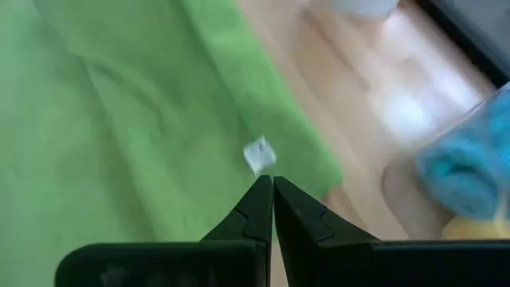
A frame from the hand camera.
To approach the green towel @ (144, 90), should a gripper at the image's centre head left or right in the picture?
=> left
When adding a border on one side to centre the green towel @ (144, 90), which side gets the border, left or right?
=> left
